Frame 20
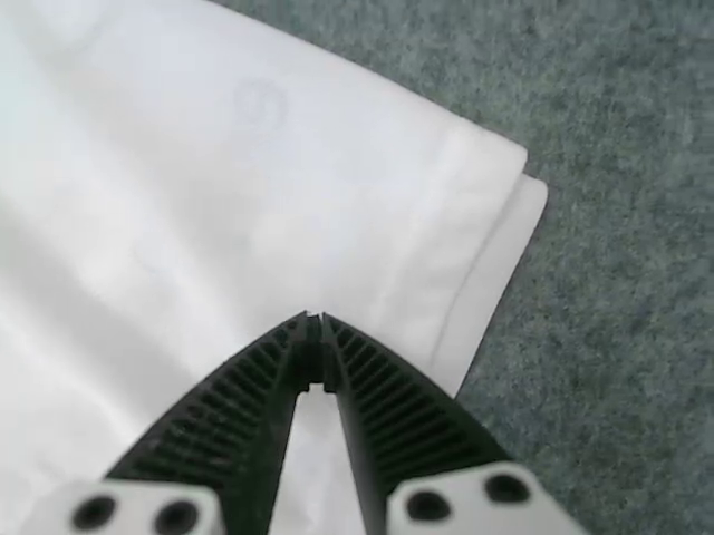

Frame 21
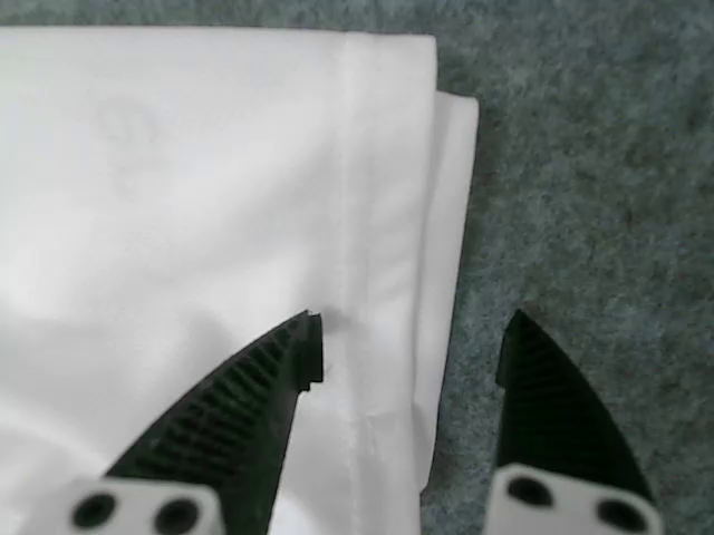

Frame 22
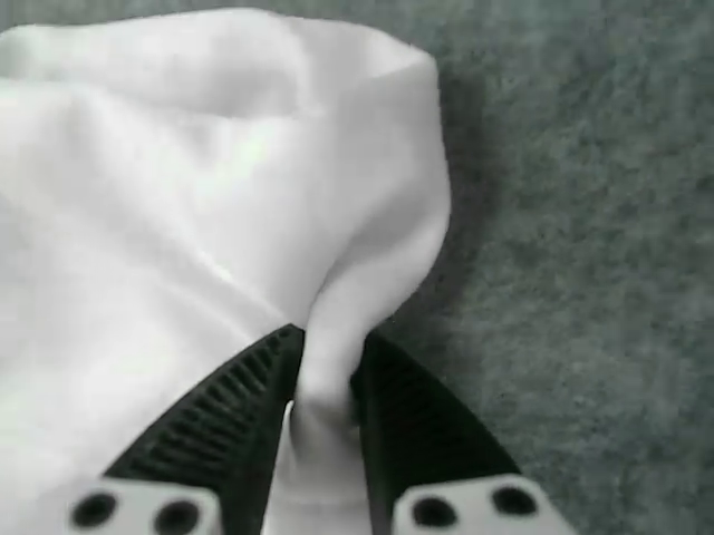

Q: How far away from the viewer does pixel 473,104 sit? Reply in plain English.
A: Pixel 473,104 sits about 4.4 inches away.
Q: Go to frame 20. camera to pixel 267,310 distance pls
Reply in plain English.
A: 5.1 inches, roughly.
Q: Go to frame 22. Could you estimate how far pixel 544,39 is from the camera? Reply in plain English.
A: 4.2 inches or so.
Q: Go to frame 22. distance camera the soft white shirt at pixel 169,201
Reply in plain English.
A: Depth: 4.9 inches.
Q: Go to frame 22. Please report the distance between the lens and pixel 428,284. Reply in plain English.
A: 5.0 inches, roughly.
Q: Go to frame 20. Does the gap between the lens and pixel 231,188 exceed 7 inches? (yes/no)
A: No
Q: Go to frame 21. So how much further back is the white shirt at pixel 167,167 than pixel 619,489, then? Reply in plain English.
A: It's 1.6 inches farther away.
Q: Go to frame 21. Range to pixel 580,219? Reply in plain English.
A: 4.5 inches, roughly.
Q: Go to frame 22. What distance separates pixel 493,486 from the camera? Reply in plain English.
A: 3.1 inches, roughly.
